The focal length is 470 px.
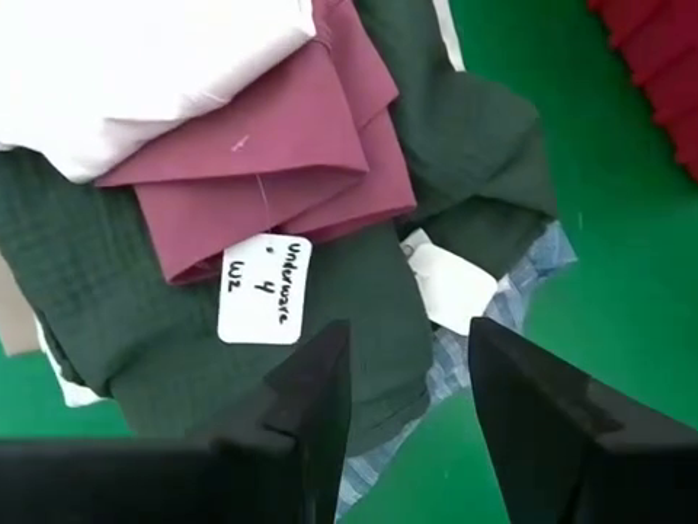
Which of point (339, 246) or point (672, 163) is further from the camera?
point (672, 163)

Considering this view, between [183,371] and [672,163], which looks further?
[672,163]

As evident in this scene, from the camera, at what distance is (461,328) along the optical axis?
0.236 metres

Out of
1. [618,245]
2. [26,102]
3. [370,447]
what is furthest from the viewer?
[618,245]

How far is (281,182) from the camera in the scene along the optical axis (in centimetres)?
17.8

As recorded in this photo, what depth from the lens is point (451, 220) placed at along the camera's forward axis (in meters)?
0.231

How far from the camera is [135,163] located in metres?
0.174

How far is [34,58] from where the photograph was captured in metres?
0.156

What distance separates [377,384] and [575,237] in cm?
19.6

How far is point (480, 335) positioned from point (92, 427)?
0.287 meters

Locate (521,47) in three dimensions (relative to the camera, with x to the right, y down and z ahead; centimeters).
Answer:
(12.5, -15.6, 33.5)

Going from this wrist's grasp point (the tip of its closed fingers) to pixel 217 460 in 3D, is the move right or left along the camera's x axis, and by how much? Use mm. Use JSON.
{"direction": "left", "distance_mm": 25}

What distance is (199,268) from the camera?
19.0 centimetres

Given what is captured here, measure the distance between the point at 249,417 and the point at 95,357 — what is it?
15.7 cm

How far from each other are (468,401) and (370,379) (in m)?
0.122

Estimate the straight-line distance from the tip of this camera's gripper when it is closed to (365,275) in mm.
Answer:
102

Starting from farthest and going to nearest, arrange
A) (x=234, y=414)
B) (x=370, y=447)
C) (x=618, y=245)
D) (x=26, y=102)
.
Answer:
(x=618, y=245) → (x=370, y=447) → (x=26, y=102) → (x=234, y=414)

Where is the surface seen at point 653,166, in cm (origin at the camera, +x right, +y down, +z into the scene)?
(22.3, -7.0, 33.3)

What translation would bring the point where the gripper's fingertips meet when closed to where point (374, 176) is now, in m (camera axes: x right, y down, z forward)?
(-0.005, -0.051, 0.073)

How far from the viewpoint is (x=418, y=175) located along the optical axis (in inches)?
7.86

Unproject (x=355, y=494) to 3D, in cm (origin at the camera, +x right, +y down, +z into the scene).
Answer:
(0.4, 13.1, 26.6)

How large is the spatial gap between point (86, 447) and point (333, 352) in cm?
5.0

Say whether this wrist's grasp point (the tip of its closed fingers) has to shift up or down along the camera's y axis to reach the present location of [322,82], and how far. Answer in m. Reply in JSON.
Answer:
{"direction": "up", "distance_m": 0.080}

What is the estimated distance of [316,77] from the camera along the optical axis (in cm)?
16.2

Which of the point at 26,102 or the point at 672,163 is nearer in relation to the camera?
the point at 26,102

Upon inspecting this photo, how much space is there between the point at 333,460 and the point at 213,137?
0.420ft

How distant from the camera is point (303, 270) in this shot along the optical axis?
18.9cm
